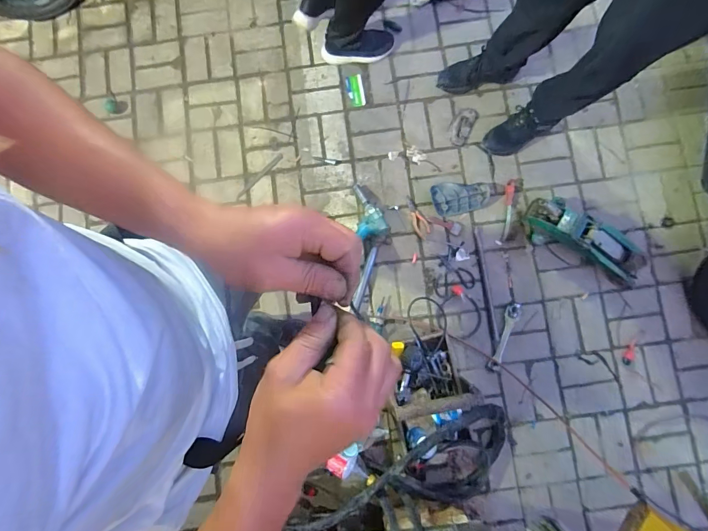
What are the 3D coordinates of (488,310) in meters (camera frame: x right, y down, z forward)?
(0.459, 0.153, 1.258)

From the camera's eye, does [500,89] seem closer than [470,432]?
No

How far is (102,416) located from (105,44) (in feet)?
5.54

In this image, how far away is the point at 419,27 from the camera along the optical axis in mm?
1386

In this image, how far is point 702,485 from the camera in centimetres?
116.4

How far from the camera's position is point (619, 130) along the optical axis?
1329mm

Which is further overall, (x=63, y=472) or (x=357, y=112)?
(x=357, y=112)

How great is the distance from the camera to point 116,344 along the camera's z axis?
10.68 inches

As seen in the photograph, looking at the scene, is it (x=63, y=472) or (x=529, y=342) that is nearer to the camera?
(x=63, y=472)

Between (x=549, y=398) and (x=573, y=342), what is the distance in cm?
20.8

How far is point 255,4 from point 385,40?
53.3cm

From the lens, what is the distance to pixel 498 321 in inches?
49.23

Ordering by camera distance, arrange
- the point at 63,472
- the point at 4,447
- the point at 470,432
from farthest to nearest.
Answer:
the point at 470,432
the point at 63,472
the point at 4,447

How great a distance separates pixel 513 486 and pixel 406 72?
1.48m

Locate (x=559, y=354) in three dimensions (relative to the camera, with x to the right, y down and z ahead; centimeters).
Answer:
(69.4, 30.2, 124.6)

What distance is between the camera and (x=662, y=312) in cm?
124.6

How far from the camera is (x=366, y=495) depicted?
996 millimetres

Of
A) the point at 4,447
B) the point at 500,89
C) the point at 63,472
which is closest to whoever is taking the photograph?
the point at 4,447

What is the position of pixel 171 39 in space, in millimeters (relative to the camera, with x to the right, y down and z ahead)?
(-710, -878, 1403)

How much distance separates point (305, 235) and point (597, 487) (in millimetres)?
1431

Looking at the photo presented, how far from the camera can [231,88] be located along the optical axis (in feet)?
4.46

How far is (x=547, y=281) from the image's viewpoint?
49.87 inches

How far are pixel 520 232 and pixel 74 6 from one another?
1915mm
